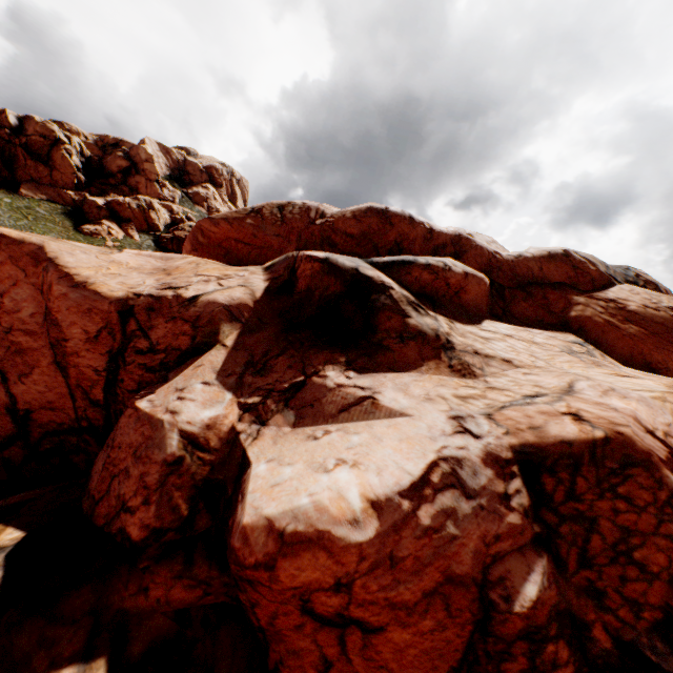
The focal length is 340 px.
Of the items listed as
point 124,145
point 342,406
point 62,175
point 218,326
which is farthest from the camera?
point 124,145

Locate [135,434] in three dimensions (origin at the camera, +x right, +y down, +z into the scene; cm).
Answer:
(-619, 302, 1035)

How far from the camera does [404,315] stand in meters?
14.7

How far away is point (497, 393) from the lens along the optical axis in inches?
444

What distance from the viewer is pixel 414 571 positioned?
6914 millimetres

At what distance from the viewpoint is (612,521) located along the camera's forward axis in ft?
24.5

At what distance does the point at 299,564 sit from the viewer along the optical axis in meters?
6.63

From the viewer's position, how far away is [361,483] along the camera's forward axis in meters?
7.74

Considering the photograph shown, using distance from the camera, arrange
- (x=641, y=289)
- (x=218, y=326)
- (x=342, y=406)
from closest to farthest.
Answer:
(x=342, y=406)
(x=218, y=326)
(x=641, y=289)

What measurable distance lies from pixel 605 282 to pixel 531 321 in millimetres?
7115

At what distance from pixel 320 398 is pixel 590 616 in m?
8.49

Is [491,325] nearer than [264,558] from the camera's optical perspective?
No

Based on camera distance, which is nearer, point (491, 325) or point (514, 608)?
point (514, 608)

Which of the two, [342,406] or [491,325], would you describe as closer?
[342,406]

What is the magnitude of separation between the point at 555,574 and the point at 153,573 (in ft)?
31.5

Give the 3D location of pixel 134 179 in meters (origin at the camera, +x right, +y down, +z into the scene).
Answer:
(-38.12, -29.61, 63.38)

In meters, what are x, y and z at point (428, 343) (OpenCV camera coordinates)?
(3.85, 0.29, 14.07)

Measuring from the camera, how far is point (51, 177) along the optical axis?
2058 inches

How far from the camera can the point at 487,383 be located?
12.1m

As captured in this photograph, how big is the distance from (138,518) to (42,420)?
31.8ft

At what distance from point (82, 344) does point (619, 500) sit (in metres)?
18.6

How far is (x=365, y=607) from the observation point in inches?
269

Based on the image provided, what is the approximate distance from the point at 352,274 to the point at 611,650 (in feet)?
45.8
